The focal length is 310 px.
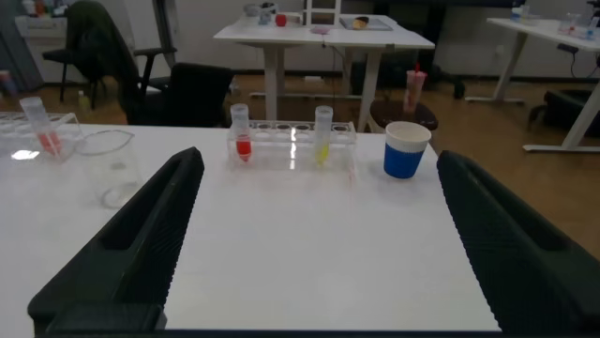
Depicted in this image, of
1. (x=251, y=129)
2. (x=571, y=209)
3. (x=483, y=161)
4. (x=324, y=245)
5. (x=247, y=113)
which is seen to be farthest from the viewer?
(x=483, y=161)

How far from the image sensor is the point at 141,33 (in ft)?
6.520

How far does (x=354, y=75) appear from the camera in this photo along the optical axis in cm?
288.0

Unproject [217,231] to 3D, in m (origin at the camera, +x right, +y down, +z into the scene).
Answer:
(-0.121, 0.089, 0.461)

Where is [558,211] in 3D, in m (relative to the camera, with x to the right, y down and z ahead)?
(1.385, 0.209, 1.600)

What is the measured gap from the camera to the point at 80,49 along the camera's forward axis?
8.398 ft

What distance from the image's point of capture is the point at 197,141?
2.230 ft

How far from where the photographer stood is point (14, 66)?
107.41 inches

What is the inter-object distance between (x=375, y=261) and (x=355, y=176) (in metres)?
0.194

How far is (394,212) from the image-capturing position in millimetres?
504

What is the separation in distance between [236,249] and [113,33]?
282.7 centimetres

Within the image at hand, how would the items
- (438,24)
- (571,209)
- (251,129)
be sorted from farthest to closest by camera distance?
(438,24)
(571,209)
(251,129)

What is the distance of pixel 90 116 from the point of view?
2439mm

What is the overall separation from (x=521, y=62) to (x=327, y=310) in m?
4.011

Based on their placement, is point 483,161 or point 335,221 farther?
point 483,161

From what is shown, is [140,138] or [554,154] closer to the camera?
[140,138]

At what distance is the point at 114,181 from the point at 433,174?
56.2 cm

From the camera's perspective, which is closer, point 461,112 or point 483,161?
point 483,161

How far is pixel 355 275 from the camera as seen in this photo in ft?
1.325

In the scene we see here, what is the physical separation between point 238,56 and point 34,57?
192.1 cm

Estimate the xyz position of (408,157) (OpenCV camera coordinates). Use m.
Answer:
(0.195, -0.027, 0.537)

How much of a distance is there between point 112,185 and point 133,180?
0.104 feet

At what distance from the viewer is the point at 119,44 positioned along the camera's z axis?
2564 millimetres
